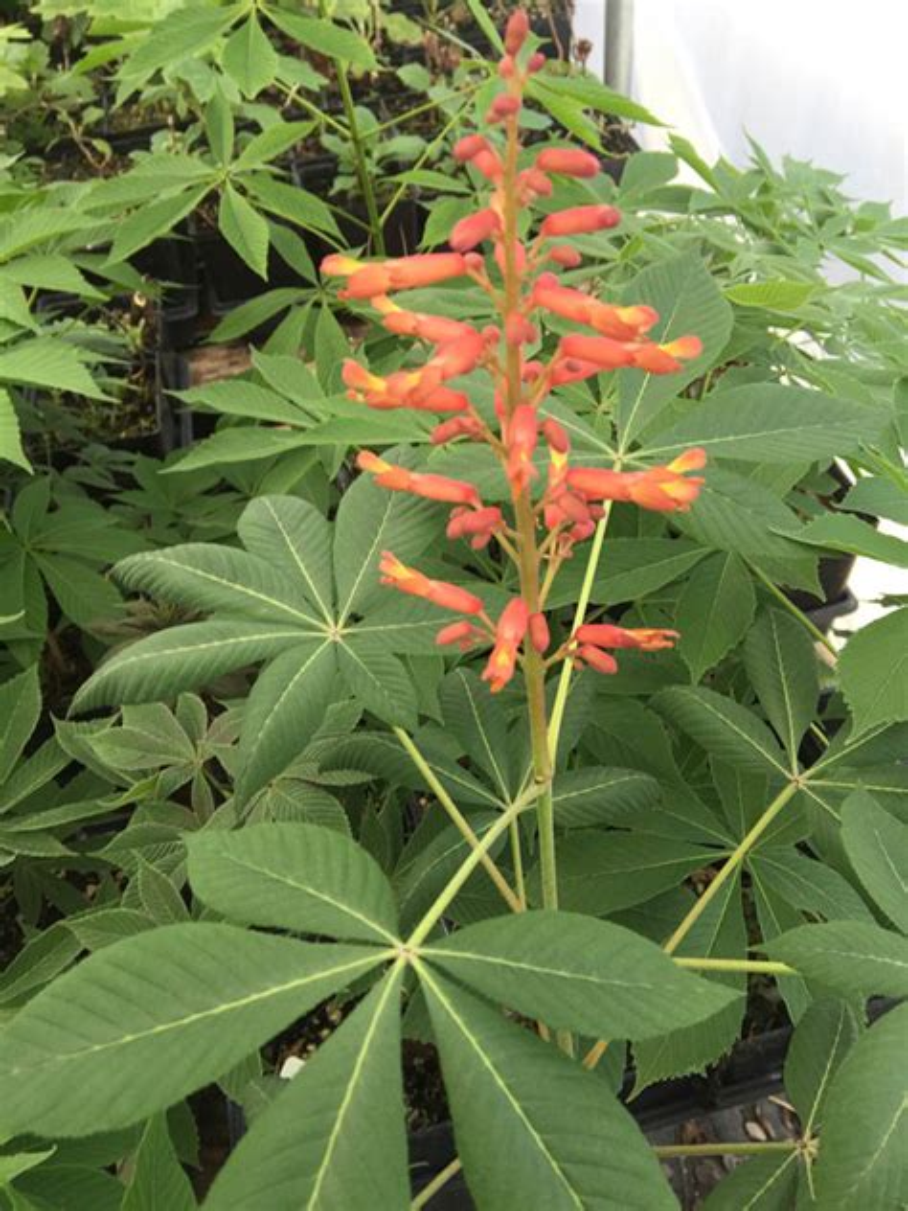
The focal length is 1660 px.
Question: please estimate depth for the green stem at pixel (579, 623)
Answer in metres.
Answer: 0.444 m

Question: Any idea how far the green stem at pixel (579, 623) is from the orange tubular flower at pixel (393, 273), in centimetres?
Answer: 11.1 cm

